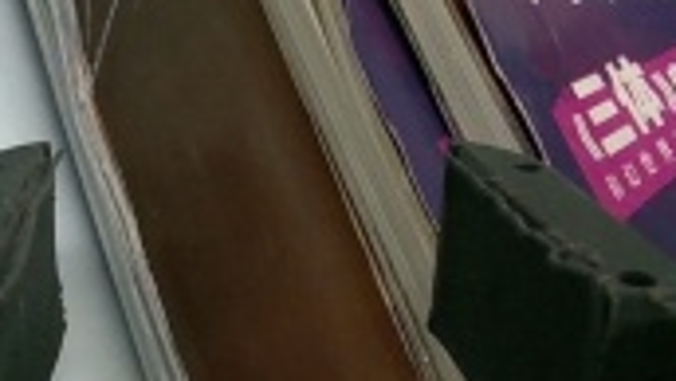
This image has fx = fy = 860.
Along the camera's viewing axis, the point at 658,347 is 7.6cm out.
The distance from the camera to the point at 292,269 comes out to 13.5cm.
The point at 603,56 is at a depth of 19.3cm.
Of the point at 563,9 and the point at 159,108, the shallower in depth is the point at 159,108.
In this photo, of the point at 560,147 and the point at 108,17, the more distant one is the point at 560,147.
